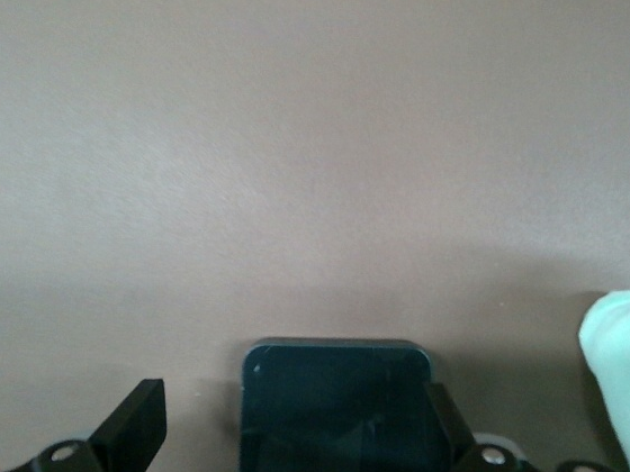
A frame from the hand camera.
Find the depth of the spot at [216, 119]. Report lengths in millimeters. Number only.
187
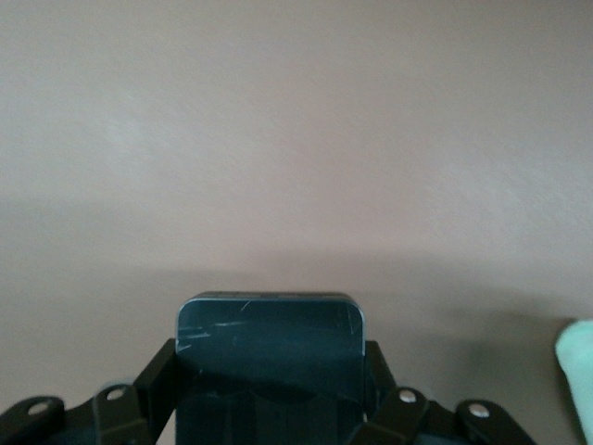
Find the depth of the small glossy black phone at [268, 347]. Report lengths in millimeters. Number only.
138
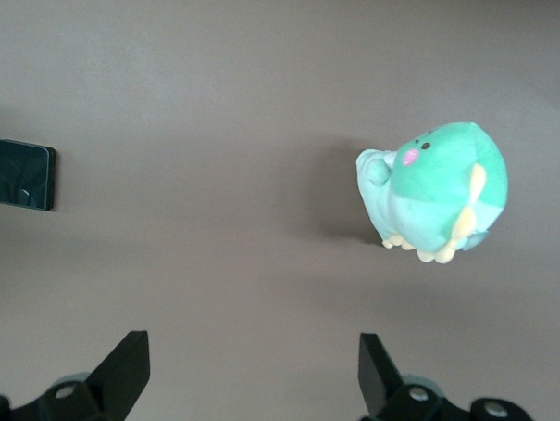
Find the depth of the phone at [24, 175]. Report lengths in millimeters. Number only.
461
